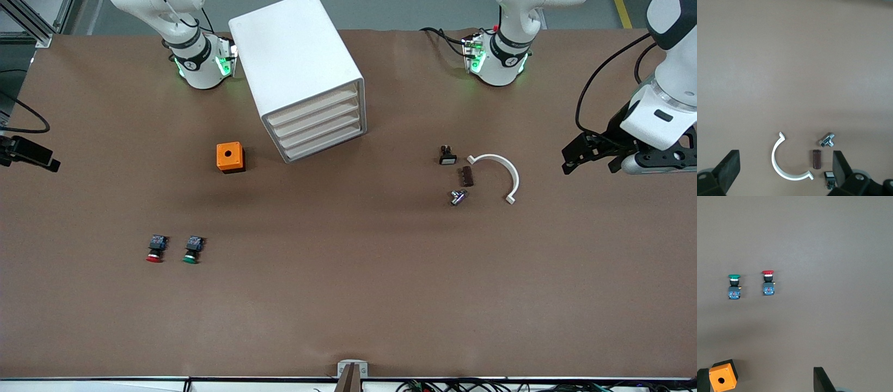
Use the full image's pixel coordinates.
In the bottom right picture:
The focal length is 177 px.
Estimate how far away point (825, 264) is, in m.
0.582
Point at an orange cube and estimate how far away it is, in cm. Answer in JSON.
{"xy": [722, 376], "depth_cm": 57.9}
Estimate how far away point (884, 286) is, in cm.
59.3
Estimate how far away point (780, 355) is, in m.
0.636
